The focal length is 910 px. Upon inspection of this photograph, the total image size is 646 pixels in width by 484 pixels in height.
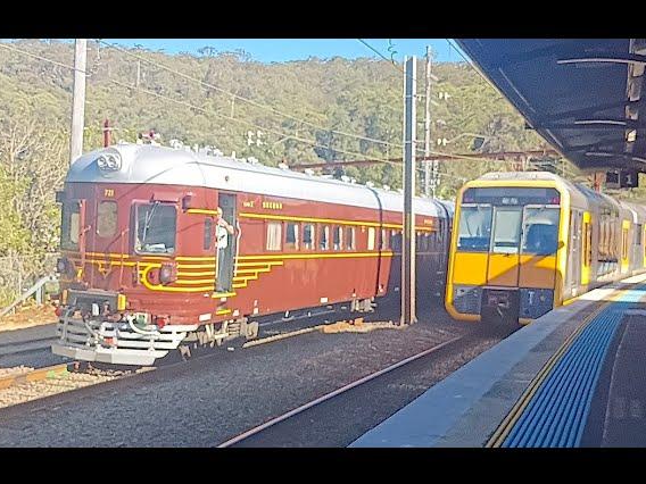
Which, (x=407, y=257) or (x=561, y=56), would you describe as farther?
(x=407, y=257)

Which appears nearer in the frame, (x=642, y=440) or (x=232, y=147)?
(x=642, y=440)

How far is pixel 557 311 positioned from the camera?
45.2 ft

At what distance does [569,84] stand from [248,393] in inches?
220

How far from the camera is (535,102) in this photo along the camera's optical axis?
12368 mm

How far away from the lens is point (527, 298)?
14.2 meters

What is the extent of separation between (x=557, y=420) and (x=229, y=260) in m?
6.52

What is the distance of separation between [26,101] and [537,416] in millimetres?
28057

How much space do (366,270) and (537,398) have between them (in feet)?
32.7

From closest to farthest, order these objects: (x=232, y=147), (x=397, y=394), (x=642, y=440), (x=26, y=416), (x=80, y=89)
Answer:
1. (x=642, y=440)
2. (x=26, y=416)
3. (x=397, y=394)
4. (x=80, y=89)
5. (x=232, y=147)

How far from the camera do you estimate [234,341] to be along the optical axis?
13.1 m

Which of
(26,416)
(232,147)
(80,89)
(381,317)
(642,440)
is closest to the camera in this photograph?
(642,440)

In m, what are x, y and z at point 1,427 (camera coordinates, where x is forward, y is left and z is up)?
(8.12, 2.87, -1.66)

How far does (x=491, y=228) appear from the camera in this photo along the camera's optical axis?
14.5 metres

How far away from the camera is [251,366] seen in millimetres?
11837

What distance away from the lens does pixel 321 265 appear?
48.3 ft

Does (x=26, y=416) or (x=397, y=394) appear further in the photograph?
(x=397, y=394)

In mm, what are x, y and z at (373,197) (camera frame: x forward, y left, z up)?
(17366, -964, 856)

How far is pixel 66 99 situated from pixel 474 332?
82.9 feet

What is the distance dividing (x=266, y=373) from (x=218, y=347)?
64.0 inches

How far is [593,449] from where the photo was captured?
16.7 ft

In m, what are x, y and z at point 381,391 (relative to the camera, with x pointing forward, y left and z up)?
(10.42, -0.67, -1.71)

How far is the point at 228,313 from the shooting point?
12.0 metres
